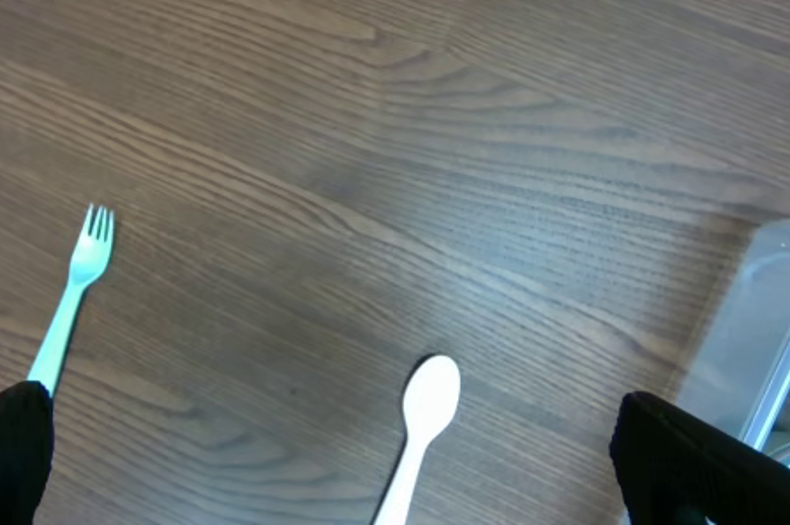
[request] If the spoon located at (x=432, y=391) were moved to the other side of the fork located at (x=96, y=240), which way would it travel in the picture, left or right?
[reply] left
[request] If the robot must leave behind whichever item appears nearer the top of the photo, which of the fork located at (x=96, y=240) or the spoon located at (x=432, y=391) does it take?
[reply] the spoon
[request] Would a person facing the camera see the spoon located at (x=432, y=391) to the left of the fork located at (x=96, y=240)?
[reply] yes
